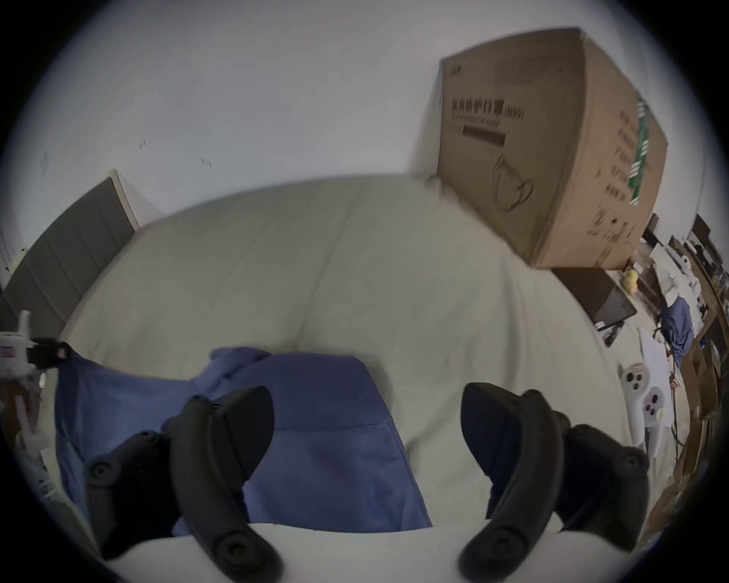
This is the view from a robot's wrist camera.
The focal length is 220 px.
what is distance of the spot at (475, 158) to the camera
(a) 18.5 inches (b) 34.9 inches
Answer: (a)
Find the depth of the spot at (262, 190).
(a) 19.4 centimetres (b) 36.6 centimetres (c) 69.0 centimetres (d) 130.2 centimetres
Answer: (c)
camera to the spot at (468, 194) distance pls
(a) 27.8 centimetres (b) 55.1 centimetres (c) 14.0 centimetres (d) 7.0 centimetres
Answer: (b)
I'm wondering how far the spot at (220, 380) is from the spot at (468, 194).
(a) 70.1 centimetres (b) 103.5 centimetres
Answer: (a)
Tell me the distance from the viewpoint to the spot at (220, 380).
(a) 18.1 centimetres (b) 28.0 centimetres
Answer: (a)
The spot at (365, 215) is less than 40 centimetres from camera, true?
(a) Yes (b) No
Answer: (b)
